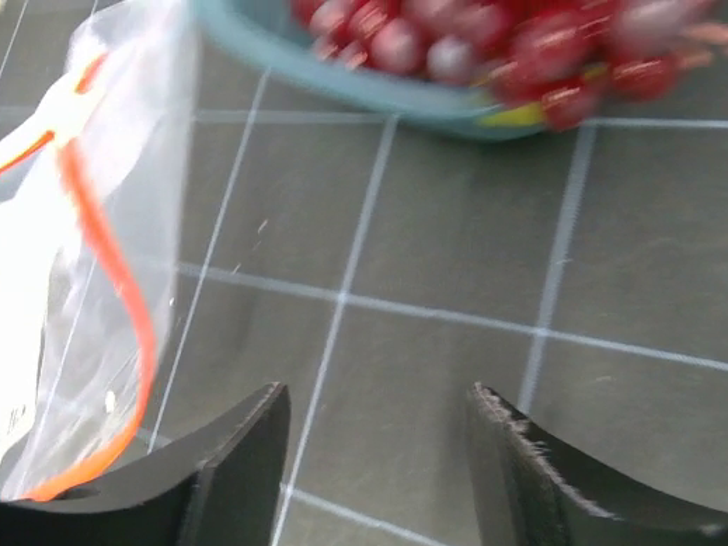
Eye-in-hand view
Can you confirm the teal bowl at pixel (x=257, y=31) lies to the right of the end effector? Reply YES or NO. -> NO
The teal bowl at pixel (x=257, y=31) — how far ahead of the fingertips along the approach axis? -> Around 20.4 cm forward.
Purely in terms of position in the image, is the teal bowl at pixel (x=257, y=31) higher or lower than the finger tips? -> In the image, the teal bowl at pixel (x=257, y=31) appears higher than the finger tips.
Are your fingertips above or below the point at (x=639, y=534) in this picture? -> In the picture, the fingertips are above the point at (x=639, y=534).
